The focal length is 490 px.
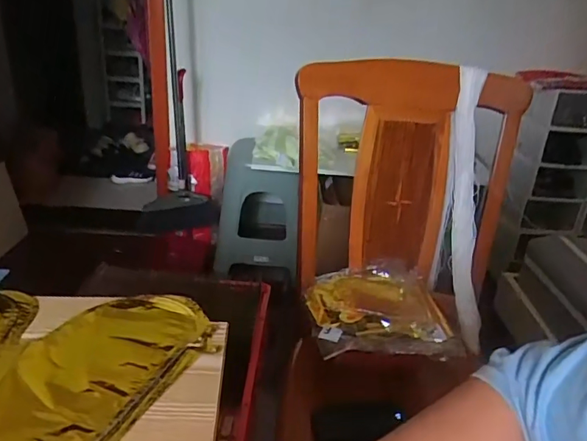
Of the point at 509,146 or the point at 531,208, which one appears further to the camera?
the point at 531,208

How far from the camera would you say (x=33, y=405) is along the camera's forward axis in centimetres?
38.8

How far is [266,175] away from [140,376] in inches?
59.66

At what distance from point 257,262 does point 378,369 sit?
120.7 centimetres

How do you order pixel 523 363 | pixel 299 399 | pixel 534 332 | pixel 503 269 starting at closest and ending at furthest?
pixel 523 363
pixel 299 399
pixel 534 332
pixel 503 269

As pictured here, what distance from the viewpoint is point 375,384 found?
0.985 metres

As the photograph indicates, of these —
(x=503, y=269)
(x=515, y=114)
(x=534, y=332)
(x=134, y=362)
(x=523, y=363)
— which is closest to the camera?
(x=523, y=363)

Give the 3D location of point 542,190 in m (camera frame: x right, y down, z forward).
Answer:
(1.155, -0.140, 2.270)

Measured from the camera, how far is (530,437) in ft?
1.099

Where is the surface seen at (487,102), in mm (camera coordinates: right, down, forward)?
(417, -254, 1055)

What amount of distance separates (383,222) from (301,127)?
0.284 meters

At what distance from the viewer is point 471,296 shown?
105.7cm

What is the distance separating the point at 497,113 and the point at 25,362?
3.255ft

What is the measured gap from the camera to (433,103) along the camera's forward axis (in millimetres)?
1104

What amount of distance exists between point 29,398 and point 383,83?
0.872m

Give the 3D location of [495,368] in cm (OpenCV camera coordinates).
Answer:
(15.8, 11.6, 38.3)

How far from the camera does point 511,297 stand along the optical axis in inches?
77.48

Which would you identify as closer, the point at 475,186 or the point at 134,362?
the point at 134,362

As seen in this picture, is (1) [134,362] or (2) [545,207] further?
(2) [545,207]

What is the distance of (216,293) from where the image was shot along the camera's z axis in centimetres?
103.9

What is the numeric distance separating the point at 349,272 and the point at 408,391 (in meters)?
0.269

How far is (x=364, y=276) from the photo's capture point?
105.4 centimetres

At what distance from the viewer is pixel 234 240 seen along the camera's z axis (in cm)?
212.6
